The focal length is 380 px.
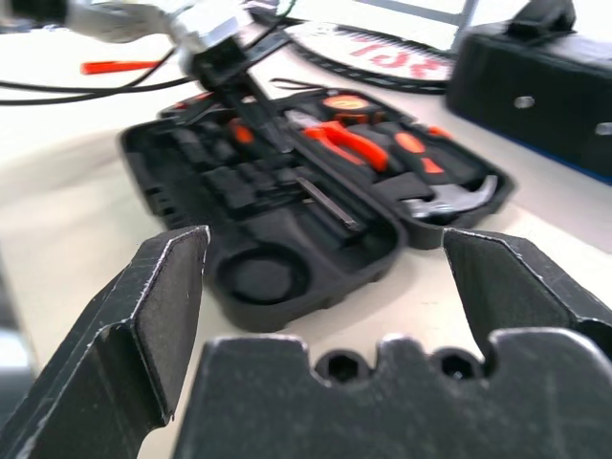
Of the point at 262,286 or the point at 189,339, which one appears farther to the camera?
the point at 262,286

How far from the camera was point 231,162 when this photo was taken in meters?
0.347

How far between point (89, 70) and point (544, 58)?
0.549 metres

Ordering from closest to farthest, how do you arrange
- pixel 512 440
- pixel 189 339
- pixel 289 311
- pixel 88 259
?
pixel 512 440, pixel 189 339, pixel 289 311, pixel 88 259

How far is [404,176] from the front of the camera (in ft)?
1.086

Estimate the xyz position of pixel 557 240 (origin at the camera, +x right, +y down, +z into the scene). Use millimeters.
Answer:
(224, 12, 329)

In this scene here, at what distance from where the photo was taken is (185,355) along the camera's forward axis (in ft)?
0.257

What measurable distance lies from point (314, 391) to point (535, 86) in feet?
1.670

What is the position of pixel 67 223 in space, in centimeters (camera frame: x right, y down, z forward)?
(-17.4, -0.3, 28.0)

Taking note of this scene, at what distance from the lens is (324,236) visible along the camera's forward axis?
27.8cm

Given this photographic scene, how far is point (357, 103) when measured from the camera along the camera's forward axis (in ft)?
1.406

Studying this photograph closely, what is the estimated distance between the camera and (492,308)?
3.11 inches

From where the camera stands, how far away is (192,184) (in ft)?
1.045

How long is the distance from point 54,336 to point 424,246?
0.248m

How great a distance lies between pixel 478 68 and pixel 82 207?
1.548 ft

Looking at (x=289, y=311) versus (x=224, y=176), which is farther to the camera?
(x=224, y=176)

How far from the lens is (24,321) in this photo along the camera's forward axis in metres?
0.216

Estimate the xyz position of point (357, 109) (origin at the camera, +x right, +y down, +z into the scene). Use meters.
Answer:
(0.061, -0.129, 0.415)

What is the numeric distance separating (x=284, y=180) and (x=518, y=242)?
9.61 inches

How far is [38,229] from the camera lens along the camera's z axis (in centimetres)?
27.3

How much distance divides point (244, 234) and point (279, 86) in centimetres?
33.8

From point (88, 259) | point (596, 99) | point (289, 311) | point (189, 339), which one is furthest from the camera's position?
point (596, 99)
